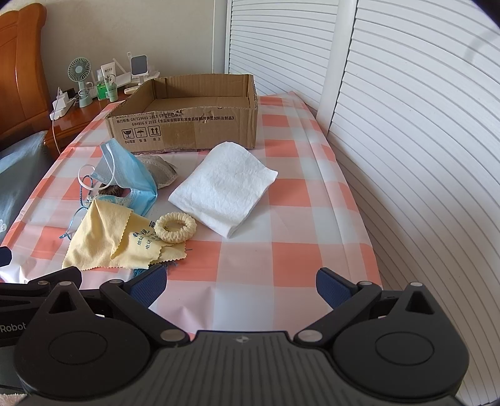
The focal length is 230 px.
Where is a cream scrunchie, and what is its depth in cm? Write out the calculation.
Location: (174, 237)
Opposite edges: (154, 227), (196, 227)
Size in pixels = 196 - 154 = 42 px
Real size: about 4.8 cm
Distance = focal length * real size / size in pixels = 230 * 4.8 / 42 = 26.3 cm
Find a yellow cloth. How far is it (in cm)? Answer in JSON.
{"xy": [112, 237], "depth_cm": 23.8}
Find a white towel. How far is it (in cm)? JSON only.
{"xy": [228, 184], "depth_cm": 28.8}
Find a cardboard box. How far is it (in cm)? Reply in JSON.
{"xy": [190, 111], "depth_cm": 32.0}
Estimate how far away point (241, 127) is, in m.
0.345
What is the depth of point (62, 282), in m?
0.071
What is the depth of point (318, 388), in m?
0.037
